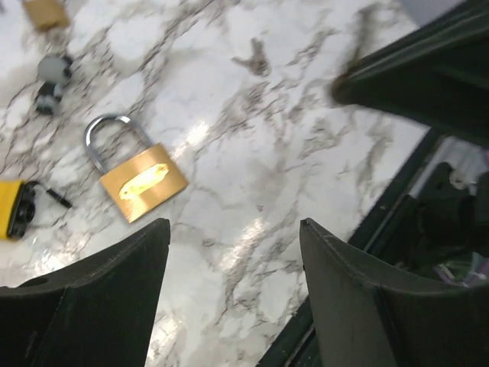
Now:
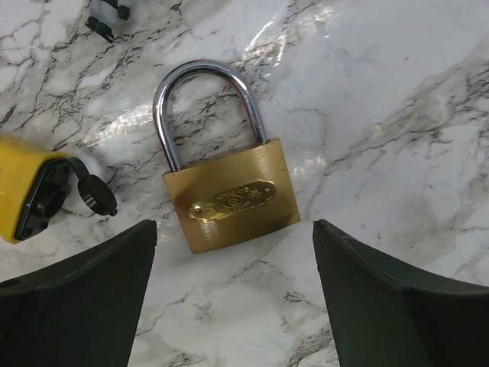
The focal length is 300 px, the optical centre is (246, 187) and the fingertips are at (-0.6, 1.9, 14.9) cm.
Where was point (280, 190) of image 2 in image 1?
[170, 168]
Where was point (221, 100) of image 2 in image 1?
[122, 134]
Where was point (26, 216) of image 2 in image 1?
[13, 221]
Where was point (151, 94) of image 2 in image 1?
[80, 140]
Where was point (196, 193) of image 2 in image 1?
[121, 182]
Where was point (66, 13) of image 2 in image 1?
[20, 110]
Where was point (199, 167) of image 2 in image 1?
[118, 167]
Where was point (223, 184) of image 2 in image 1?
[135, 172]
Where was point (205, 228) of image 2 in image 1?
[133, 203]
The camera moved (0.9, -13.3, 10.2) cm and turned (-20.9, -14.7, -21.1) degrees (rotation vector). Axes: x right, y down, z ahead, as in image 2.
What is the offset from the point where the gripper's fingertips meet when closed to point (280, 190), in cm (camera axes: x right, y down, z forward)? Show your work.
Match in image 1: (170, 168)
Lens distortion: small
Corrected for the turn = (170, 168) rotated by (20.9, 14.7, 21.1) degrees = (278, 40)
Disparity in y = 40 - 190 = -150 px
Pixels from centre = 40 - 187 = -147 px
Depth = (focal length * move down - pixels from centre * move ahead) / disparity = (300 * (-13.3) - (-147) * 10.2) / (-150) = (-3990 - (-1499.4)) / (-150) = -2490.6 / (-150) = 16.6 cm
Right of the camera = (x - centre x) * depth / focal length = (280 - 246) * 16.6 / 300 = 1.9 cm
Down from the camera = (y - centre y) * depth / focal length = (190 - 187) * 16.6 / 300 = 0.2 cm
Offset = (right, down, depth) - fingertips = (1.9, 0.2, 16.6) - (-0.6, 1.9, 14.9) = (2.5, -1.7, 1.7) cm
Between the fingers? no
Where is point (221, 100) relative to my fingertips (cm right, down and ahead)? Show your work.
Match in image 1: (122, 134)
Lens distortion: small
Corrected for the turn = (122, 134) rotated by (20.9, 14.7, 21.1) degrees = (242, -16)
Disparity in y = -16 - 100 = -116 px
Pixels from centre = -16 - 187 = -203 px
Depth = (focal length * move down - pixels from centre * move ahead) / disparity = (300 * (-13.3) - (-203) * 10.2) / (-116) = (-3990 - (-2070.6)) / (-116) = -1919.4 / (-116) = 16.5 cm
Right of the camera = (x - centre x) * depth / focal length = (221 - 246) * 16.5 / 300 = -1.4 cm
Down from the camera = (y - centre y) * depth / focal length = (100 - 187) * 16.5 / 300 = -4.8 cm
Offset = (right, down, depth) - fingertips = (-1.4, -4.8, 16.5) - (-0.6, 1.9, 14.9) = (-0.8, -6.7, 1.6) cm
Between the fingers? no
